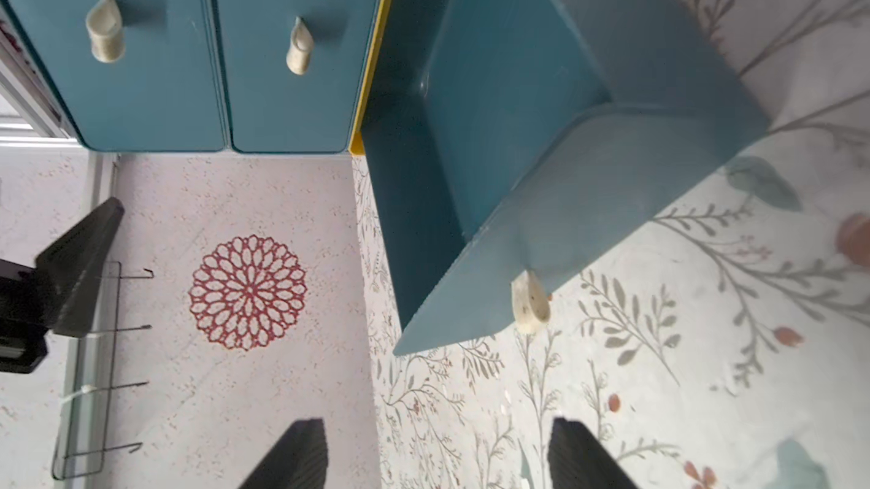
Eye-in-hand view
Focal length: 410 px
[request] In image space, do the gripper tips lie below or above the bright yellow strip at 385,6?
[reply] In the frame, the gripper tips are below the bright yellow strip at 385,6.
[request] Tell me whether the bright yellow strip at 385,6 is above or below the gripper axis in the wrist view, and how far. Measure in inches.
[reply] Shift 3.2 inches up to line up.
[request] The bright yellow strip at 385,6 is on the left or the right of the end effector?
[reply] Left.
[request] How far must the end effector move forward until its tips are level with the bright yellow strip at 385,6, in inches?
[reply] Still 6.4 inches.
